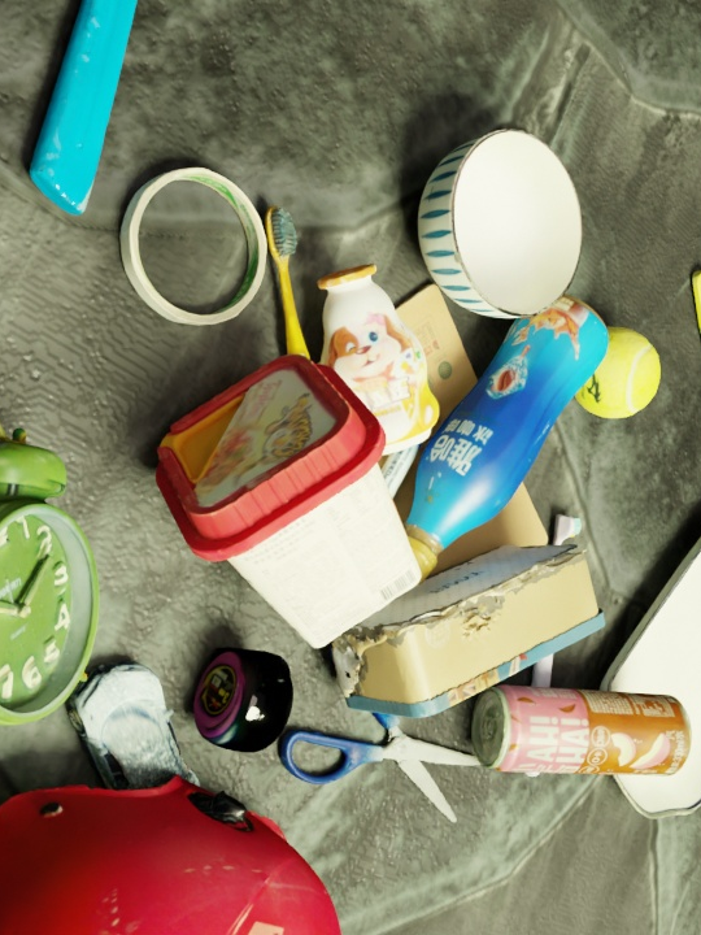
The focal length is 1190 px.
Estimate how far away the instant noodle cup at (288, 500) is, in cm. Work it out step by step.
Edges: (224, 391), (370, 616)
Actual size ~ 14.8 cm
Size in the image = sqrt((370 - 224)**2 + (616 - 391)**2) = 268 px
Depth = focal length * actual size / size in the image = 1190 * 14.8 / 268 = 65.7 cm
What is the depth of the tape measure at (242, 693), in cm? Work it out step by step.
Edges: (242, 649), (242, 752)
Actual size ~ 5.9 cm
Size in the image = 752 - 649 = 103 px
Depth = focal length * actual size / size in the image = 1190 * 5.9 / 103 = 68.2 cm
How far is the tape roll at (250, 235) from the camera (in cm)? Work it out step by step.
Edges: (193, 167), (193, 326)
Actual size ~ 8.9 cm
Size in the image = 326 - 167 = 159 px
Depth = focal length * actual size / size in the image = 1190 * 8.9 / 159 = 66.6 cm
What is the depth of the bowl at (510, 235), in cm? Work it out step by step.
Edges: (500, 129), (499, 318)
Actual size ~ 12.2 cm
Size in the image = sqrt((500 - 499)**2 + (318 - 129)**2) = 189 px
Depth = focal length * actual size / size in the image = 1190 * 12.2 / 189 = 76.8 cm
